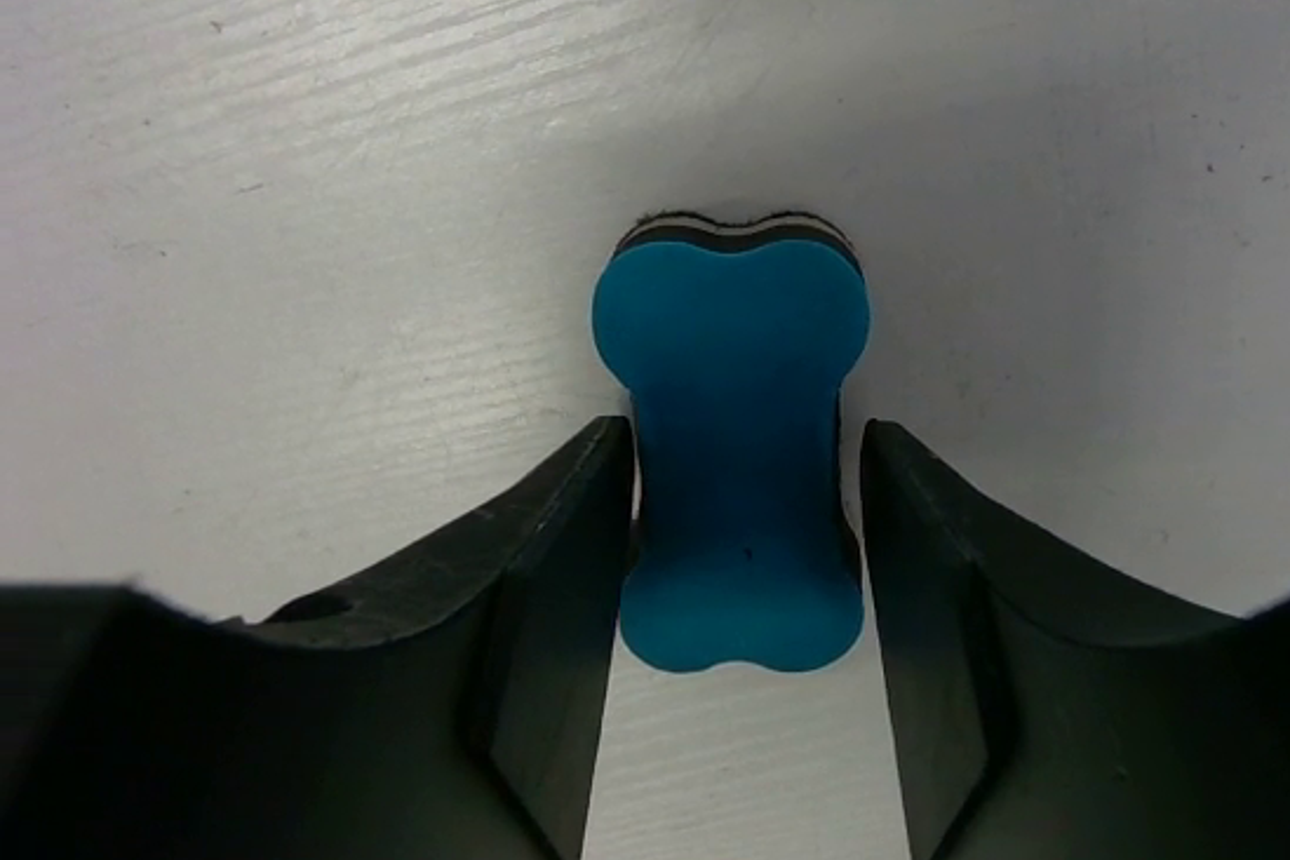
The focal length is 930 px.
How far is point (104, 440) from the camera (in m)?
0.154
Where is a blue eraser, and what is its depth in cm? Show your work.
Pixel: (729, 454)
Opposite edges: (731, 226), (731, 661)
Span in the image = 661 − 226 = 435 px
Physical span ≈ 6.7 cm
Distance = focal length × physical span / span in the image = 930 × 6.7 / 435 = 14.3 cm
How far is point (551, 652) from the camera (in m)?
0.087
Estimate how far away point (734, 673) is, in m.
0.171
